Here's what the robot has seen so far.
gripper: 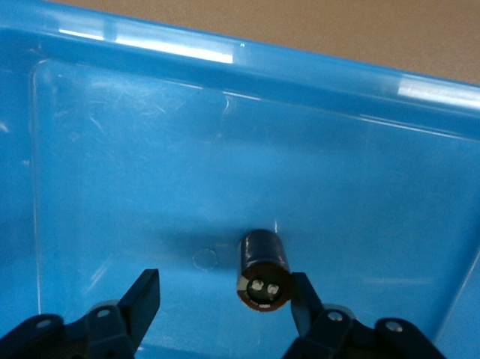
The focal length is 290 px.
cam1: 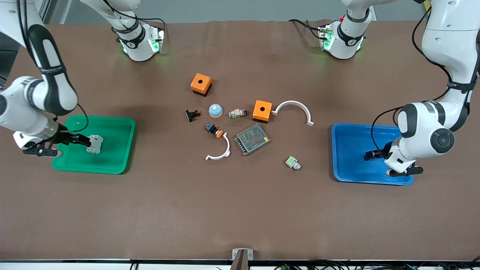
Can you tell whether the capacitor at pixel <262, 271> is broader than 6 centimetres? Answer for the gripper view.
No
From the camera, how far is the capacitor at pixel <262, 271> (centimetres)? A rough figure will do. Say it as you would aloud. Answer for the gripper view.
Fifteen centimetres
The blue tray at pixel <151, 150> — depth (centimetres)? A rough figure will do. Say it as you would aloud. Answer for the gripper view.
Seventeen centimetres
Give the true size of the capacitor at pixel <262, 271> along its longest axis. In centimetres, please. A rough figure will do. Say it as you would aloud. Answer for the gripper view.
Five centimetres
